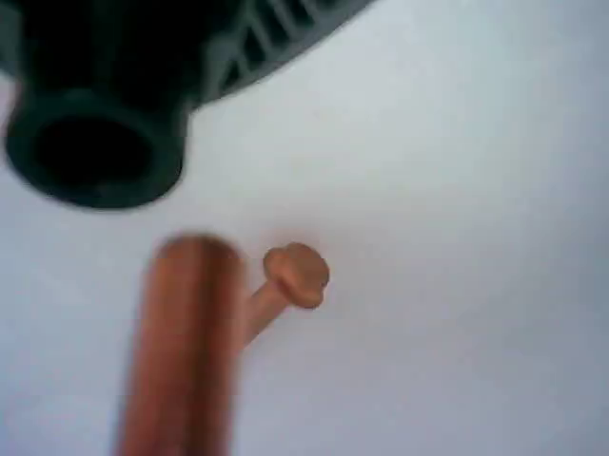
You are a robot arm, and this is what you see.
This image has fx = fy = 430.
How much distance lies between point (306, 395) and point (420, 442), point to point? Report lengths in centimetres. Leave out the unit.
5.4

Camera distance of point (579, 417)? Report lengths in centimetres. Leave out the unit.
19.0

depth of point (419, 427)
Report lengths in centimetres. Leave out the unit.
19.3

Tell me how far into the scene point (420, 442) sits, measured from the camera. Report lengths in centimetres. Leave out the unit.
19.1

